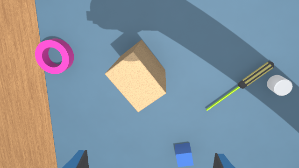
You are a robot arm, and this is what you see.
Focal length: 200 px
Input: Q: how far are the fingertips from the screwdriver at <249, 79>?
Output: 27.0 centimeters
Input: The box at <139, 76> sideways from the fingers: how far?
Output: 1.5 centimeters to the left
Input: What direction, left or right, puts the gripper in line with the cylinder at <279, 85>?
Output: right
